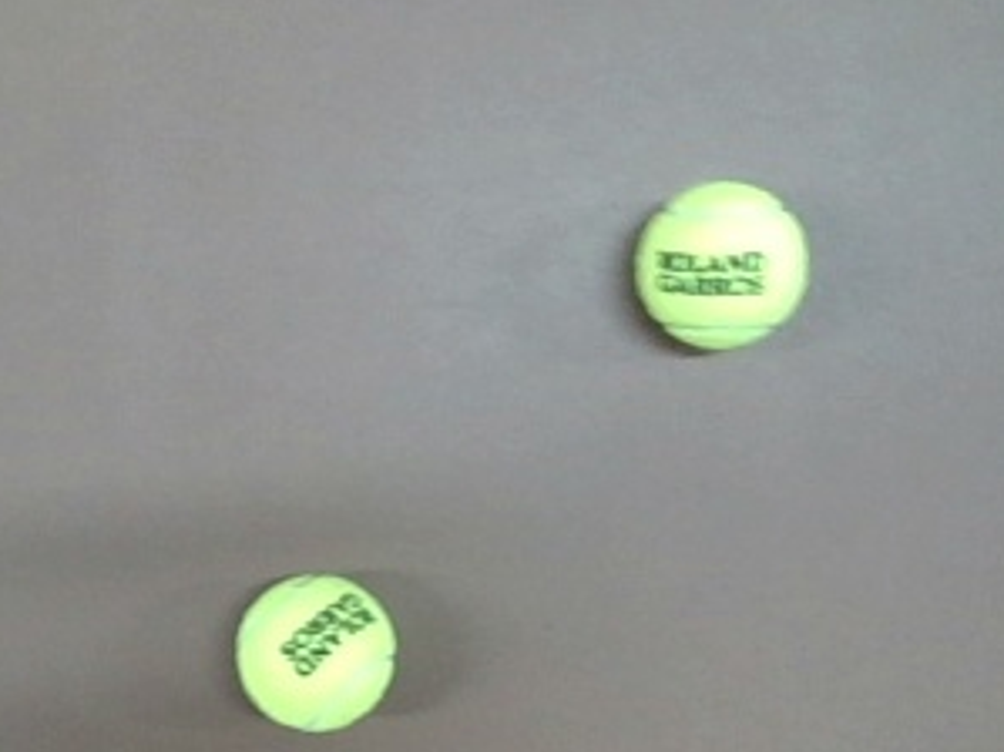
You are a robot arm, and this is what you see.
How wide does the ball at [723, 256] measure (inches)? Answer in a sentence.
I'd estimate 2.7 in.

